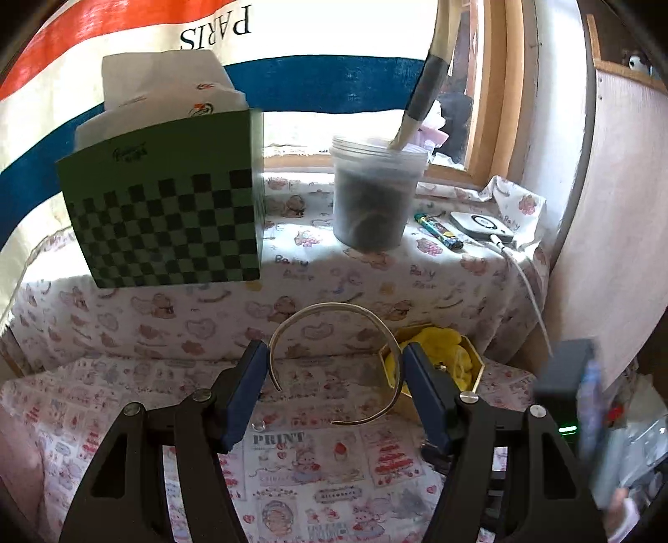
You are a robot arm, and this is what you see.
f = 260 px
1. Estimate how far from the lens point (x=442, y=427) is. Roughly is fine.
66 mm.
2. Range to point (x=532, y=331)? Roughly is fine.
321 mm.
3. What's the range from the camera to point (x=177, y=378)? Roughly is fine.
255 mm.
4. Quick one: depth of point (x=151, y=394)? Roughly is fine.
227 mm.
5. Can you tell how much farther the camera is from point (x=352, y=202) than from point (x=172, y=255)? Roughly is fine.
58 mm.
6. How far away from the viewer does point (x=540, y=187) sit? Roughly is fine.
291 mm.
